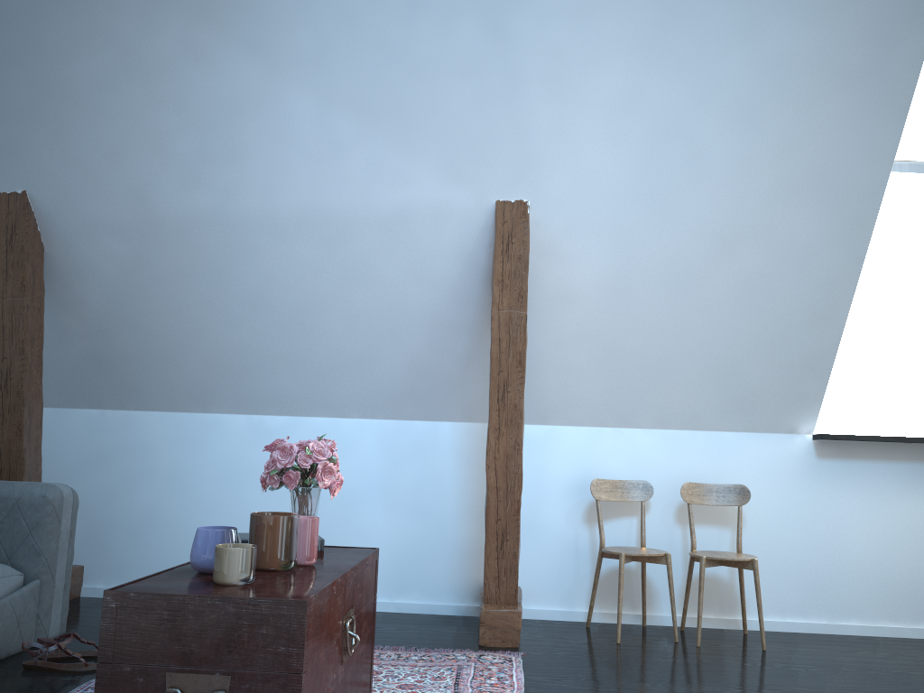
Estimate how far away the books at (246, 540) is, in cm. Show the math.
Opposite edges: (239, 533), (324, 544)
True size ≈ 26.4 cm
Size in pixels = √((324 - 239)² + (544 - 533)²) = 86 px
Focal length ≈ 800 px
Depth = focal length × true size / size in pixels = 800 × 26.4 / 86 = 245.6 cm
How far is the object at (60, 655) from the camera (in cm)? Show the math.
Opposite edges: (22, 648), (97, 648)
True size ≈ 26.2 cm
Size in pixels = 97 - 22 = 75 px
Depth = focal length × true size / size in pixels = 800 × 26.2 / 75 = 279.5 cm
